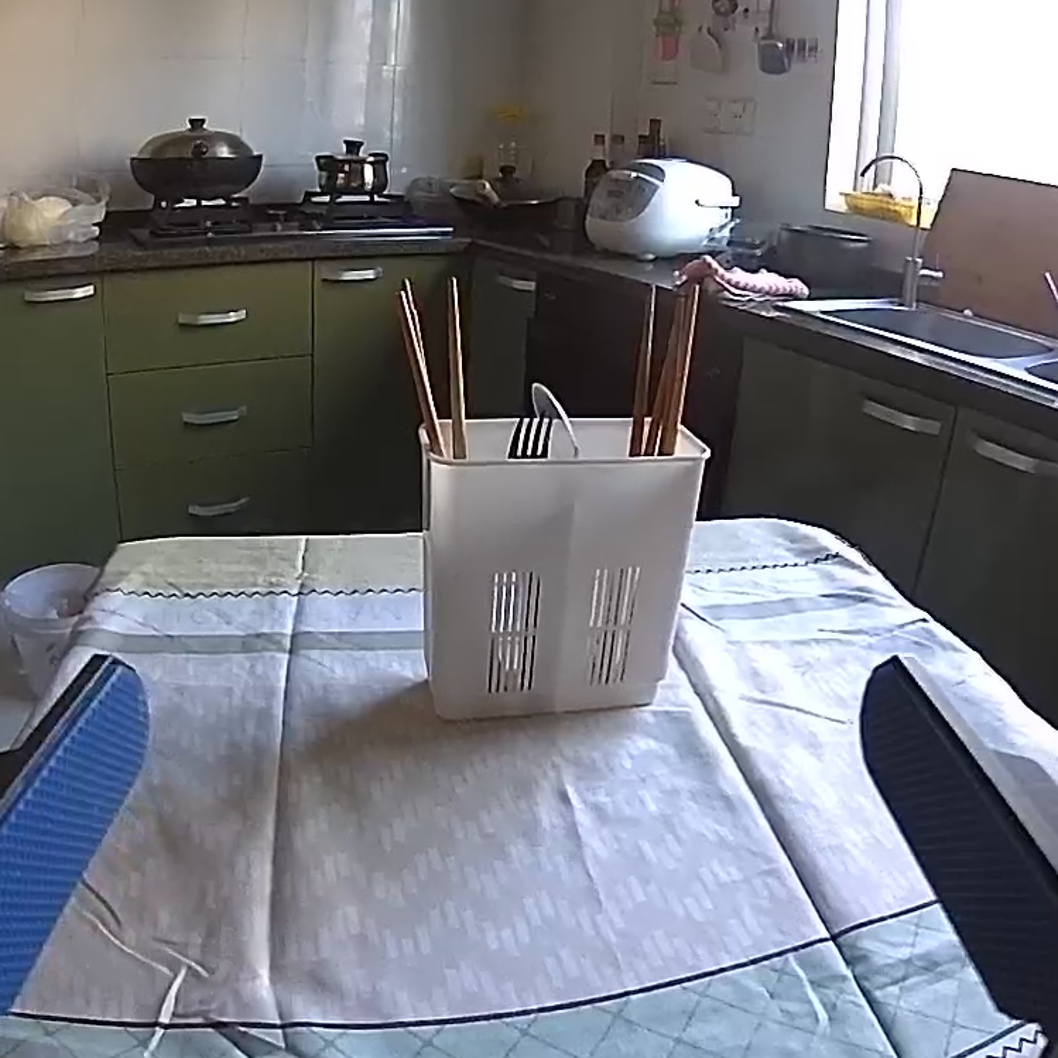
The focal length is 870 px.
need width of the white slotted utensil holder
I need it in millimeters. A rough figure will do.
138

